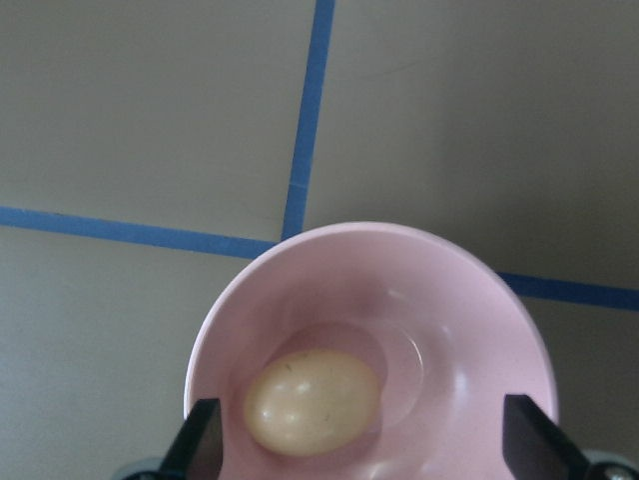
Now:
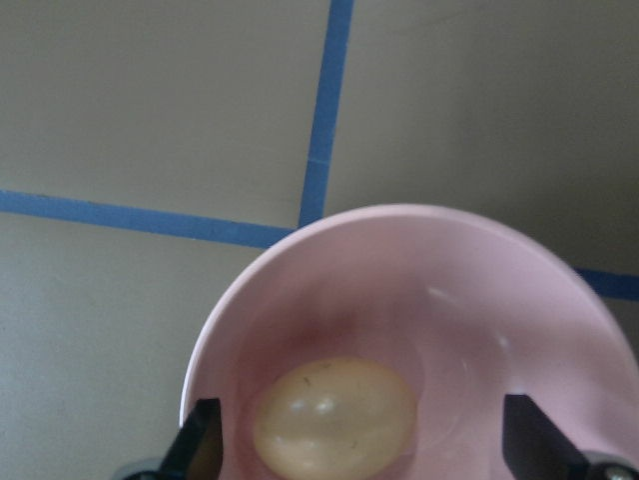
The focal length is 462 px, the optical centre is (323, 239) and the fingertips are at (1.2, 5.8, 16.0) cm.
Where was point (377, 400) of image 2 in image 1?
[347, 382]
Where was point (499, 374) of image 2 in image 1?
[448, 365]
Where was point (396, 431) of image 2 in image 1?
[362, 407]
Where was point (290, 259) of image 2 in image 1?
[273, 267]
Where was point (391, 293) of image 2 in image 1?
[359, 295]
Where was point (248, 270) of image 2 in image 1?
[238, 277]
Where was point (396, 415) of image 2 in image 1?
[362, 395]
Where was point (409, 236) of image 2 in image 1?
[371, 247]
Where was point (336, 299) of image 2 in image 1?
[314, 300]
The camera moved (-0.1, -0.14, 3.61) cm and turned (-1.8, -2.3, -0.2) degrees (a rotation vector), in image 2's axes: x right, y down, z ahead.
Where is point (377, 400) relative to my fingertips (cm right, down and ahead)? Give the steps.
Match in image 1: (347, 382)
Lens distortion: small
Corrected for the turn = (347, 382) rotated by (1.8, 2.3, 0.2) degrees = (365, 367)
Parallax in y = 367 - 400 = -33 px
Pixels from centre = 367 - 239 = 128 px
Depth = (focal length * move down - pixels from centre * move ahead) / parallax = (462 * (-0.14) - 128 * 3.61) / (-33) = (-64.68 - 462.08) / (-33) = -526.76 / (-33) = 16.0 cm
Right of the camera = (x - centre x) * depth / focal length = (377 - 323) * 16.0 / 462 = 1.9 cm
Down from the camera = (y - centre y) * depth / focal length = (400 - 239) * 16.0 / 462 = 5.6 cm
From the fingertips = (right, down, depth) - fingertips = (1.9, 5.6, 16.0) - (1.2, 5.8, 16.0) = (0.7, -0.2, 0.0) cm
Between the fingers? yes
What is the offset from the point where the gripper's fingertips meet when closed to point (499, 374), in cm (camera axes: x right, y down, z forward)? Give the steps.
Match in image 1: (448, 365)
Lens distortion: small
Corrected for the turn = (448, 365) rotated by (1.8, 2.3, 0.2) degrees = (467, 351)
Parallax in x = 467 - 499 = -32 px
Pixels from centre = 467 - 323 = 144 px
Depth = (focal length * move right - pixels from centre * move ahead) / parallax = (462 * (-0.1) - 144 * 3.61) / (-32) = (-46.2 - 519.84) / (-32) = -566.04 / (-32) = 17.7 cm
Right of the camera = (x - centre x) * depth / focal length = (499 - 323) * 17.7 / 462 = 6.7 cm
Down from the camera = (y - centre y) * depth / focal length = (374 - 239) * 17.7 / 462 = 5.2 cm
From the fingertips = (right, down, depth) - fingertips = (6.7, 5.2, 17.7) - (1.2, 5.8, 16.0) = (5.5, -0.6, 1.7) cm
Between the fingers? no
